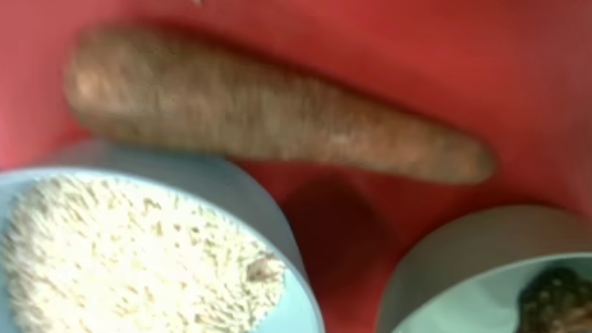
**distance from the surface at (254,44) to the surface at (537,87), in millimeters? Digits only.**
91

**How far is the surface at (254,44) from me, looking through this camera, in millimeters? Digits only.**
152

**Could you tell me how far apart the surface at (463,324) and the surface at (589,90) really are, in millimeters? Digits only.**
108

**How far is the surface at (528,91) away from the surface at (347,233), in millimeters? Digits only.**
81

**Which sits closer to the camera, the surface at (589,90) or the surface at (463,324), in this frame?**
surface at (589,90)

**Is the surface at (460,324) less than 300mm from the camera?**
yep

